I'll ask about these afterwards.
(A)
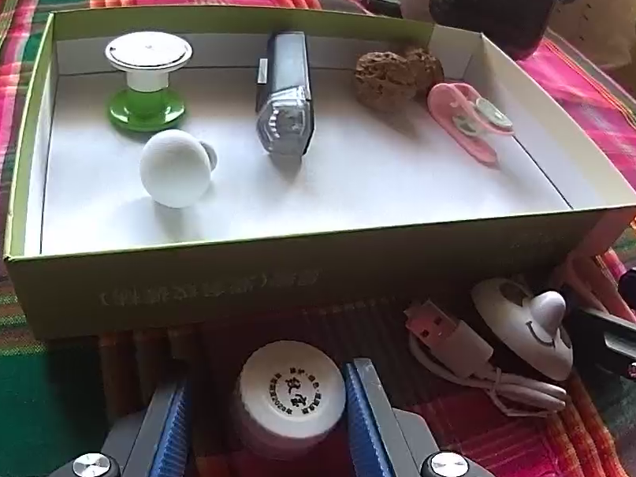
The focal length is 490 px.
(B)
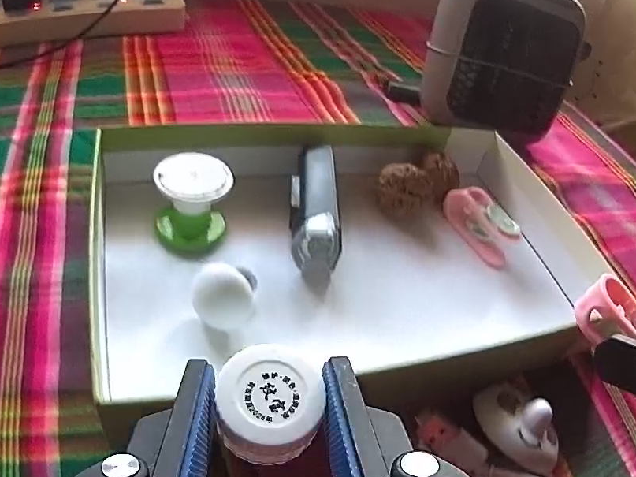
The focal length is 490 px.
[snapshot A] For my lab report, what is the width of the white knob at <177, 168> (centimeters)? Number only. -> 2.5
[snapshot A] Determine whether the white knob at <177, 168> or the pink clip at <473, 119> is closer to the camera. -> white knob
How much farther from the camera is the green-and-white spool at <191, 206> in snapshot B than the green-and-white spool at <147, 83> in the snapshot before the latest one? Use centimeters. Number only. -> 3.2
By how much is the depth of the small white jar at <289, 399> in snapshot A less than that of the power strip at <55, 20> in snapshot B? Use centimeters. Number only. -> 25.2
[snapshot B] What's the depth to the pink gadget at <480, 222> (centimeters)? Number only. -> 24.1
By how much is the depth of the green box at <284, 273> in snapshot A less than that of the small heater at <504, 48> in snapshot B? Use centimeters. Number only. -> 16.2
